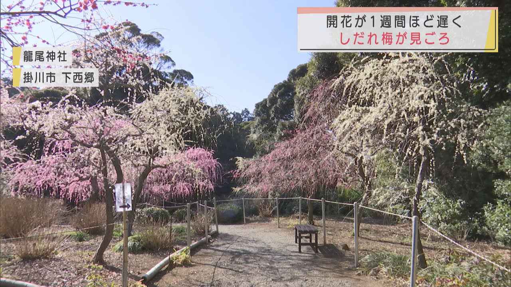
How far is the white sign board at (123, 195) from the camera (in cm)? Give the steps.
Endpoints: (121, 183), (122, 212)
Actual size ≈ 29.1 cm
Size in the image = sqrt((122 - 121)^2 + (212 - 183)^2) = 29 px
Focal length ≈ 330 px
Depth = focal length * actual size / size in the image = 330 * 29.1 / 29 = 331.1 cm
